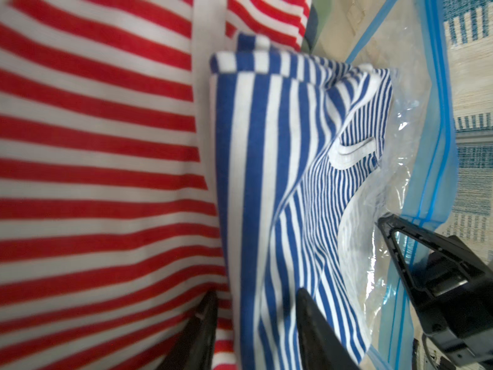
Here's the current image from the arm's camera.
[INFO] fingertip-to-red-and-white striped garment seen at (82,66) lateral offset: Left: 1.9 inches.
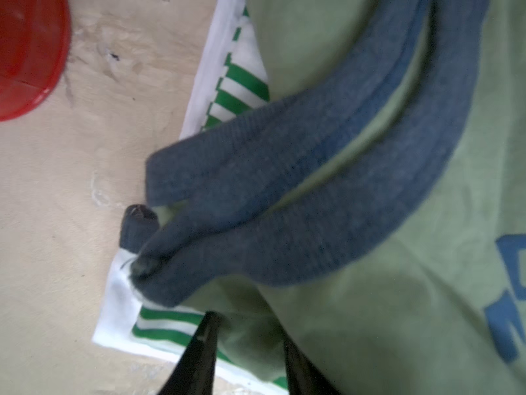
[INFO] fingertip-to-red cup lateral offset: Left: 3.5 inches.
